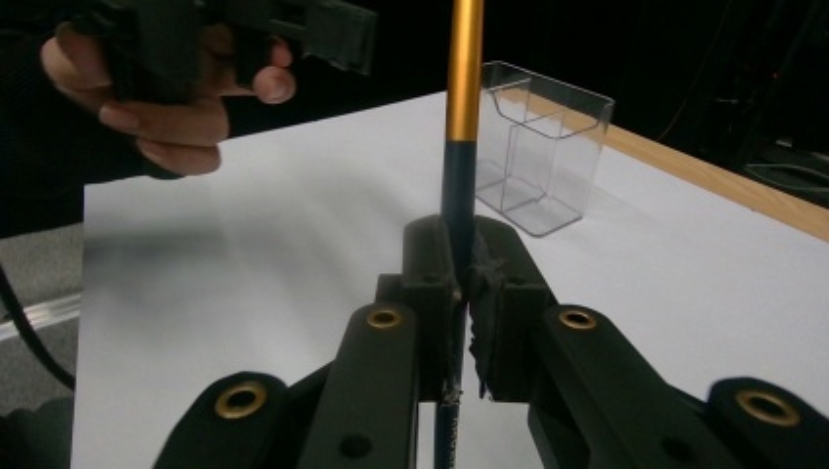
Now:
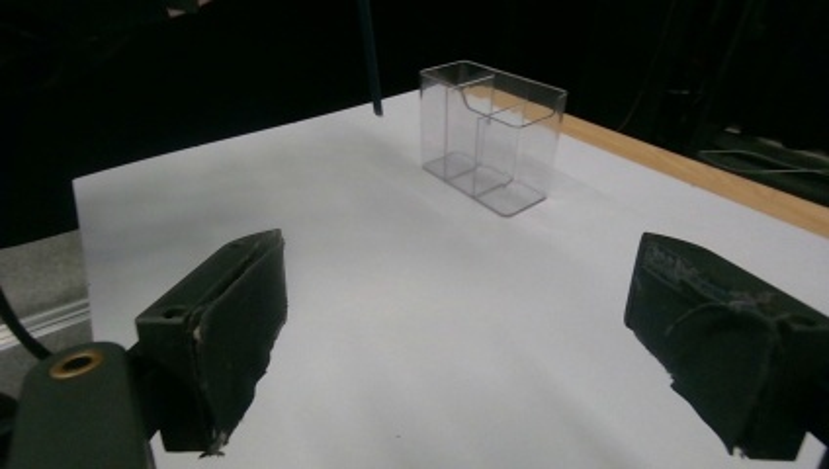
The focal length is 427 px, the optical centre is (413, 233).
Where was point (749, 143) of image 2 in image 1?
[801, 158]
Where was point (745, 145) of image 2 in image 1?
[797, 160]
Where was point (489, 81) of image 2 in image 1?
[525, 85]
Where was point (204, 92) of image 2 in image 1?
hidden
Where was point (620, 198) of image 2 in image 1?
[667, 220]
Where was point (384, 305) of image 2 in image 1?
hidden
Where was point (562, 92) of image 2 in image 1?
[608, 101]
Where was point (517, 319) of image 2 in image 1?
hidden
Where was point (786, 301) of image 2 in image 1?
on the gripper
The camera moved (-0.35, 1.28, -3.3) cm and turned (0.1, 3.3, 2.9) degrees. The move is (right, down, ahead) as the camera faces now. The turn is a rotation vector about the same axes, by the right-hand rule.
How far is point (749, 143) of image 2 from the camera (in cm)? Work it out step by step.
Match in image 1: (801, 158)
Lens distortion: small
With the camera's turn undone = (801, 158) rotated by (-0.1, -3.3, -2.9) degrees = (754, 144)
Parallax in x = 754 - 749 = 5 px, too small to triangulate
Depth ≈ 186.0 cm
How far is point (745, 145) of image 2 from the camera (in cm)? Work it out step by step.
Match in image 1: (797, 160)
Lens distortion: small
With the camera's turn undone = (797, 160) rotated by (-0.1, -3.3, -2.9) degrees = (751, 146)
Parallax in x = 751 - 745 = 6 px, too small to triangulate
Depth ≈ 183.7 cm
